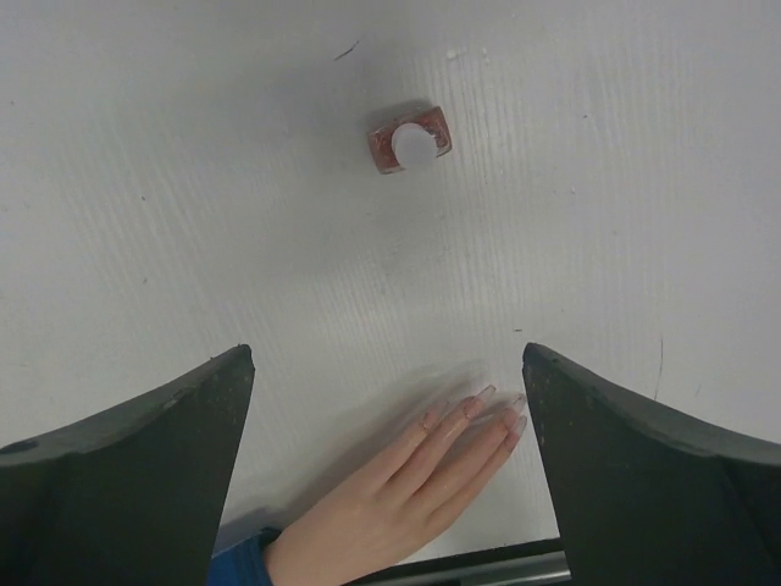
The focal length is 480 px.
The lateral correction needed for the small bottle near (416, 137) is to the right.
In this image, the depth of the small bottle near (416, 137) is roughly 19.4cm.
